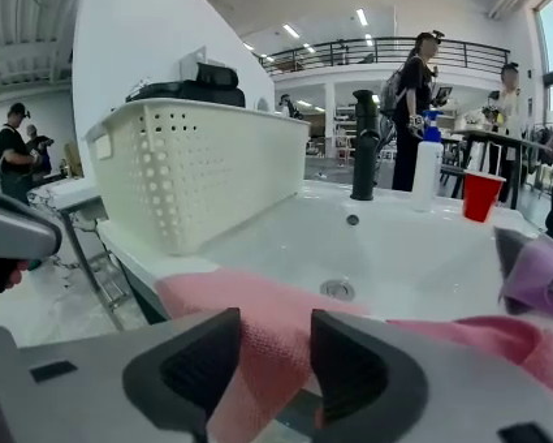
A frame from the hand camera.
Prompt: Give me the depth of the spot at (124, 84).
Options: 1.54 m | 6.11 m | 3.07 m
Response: 1.54 m

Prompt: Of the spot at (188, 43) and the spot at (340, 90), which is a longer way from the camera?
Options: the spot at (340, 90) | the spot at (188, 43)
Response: the spot at (340, 90)

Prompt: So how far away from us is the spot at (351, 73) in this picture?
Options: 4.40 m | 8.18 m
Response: 4.40 m

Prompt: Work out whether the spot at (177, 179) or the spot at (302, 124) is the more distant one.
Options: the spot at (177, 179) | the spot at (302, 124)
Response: the spot at (302, 124)

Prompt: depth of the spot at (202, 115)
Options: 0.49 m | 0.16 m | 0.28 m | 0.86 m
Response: 0.16 m

